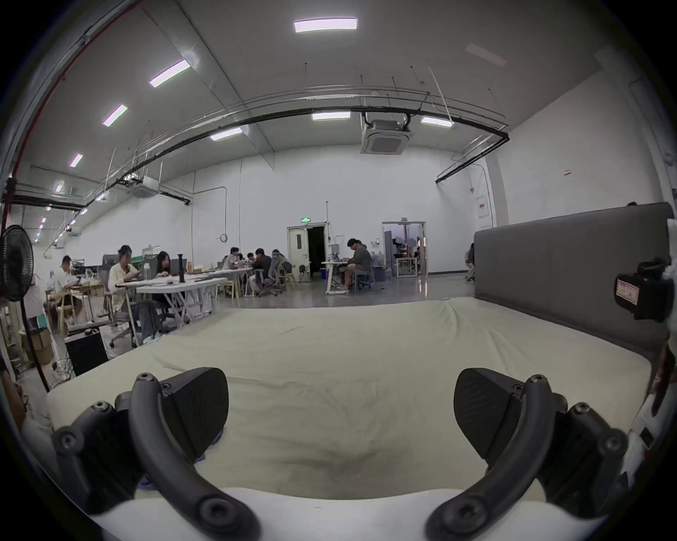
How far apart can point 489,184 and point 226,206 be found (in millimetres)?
10335

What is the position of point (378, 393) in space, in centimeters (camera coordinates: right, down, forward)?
(10.0, 31.2, 44.4)

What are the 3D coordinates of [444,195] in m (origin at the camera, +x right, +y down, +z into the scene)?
(4.235, -3.041, 6.983)

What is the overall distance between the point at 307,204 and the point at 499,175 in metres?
7.70

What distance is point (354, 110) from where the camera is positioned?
3053mm

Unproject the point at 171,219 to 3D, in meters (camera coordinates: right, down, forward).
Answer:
(-7.726, -2.380, 6.984)

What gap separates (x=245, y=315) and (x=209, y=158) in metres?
8.45

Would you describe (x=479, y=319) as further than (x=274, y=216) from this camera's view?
No

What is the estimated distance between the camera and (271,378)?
523 millimetres

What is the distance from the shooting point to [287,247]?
281.47 inches

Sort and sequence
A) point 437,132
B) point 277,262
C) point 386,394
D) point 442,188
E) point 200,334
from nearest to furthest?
point 386,394
point 200,334
point 277,262
point 437,132
point 442,188

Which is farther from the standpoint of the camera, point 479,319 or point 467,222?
point 467,222

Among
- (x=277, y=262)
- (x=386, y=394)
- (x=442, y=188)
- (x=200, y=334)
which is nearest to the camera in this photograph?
(x=386, y=394)

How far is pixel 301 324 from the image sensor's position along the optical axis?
1.04 metres

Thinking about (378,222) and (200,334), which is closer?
(200,334)

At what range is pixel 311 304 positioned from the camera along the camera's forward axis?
370.6cm

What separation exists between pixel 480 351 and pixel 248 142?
27.048 feet

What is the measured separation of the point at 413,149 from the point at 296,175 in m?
4.84

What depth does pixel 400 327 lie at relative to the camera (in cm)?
91.9

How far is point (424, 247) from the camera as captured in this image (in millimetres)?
7161

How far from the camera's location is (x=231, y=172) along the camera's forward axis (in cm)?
692.7

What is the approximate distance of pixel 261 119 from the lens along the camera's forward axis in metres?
3.02

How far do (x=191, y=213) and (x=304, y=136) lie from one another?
18.871 feet
